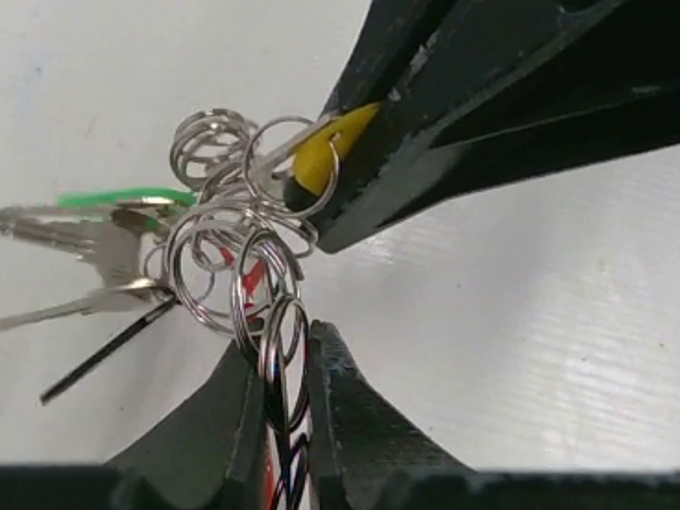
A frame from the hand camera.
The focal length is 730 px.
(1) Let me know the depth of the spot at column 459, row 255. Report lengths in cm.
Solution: 28.8 cm
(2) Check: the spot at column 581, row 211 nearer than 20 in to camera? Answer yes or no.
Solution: yes
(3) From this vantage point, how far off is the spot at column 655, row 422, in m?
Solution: 0.276 m
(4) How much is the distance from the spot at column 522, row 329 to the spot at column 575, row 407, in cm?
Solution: 3.4 cm
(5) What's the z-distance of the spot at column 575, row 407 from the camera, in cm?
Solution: 27.5 cm
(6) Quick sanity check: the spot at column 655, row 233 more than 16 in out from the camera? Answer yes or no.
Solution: no
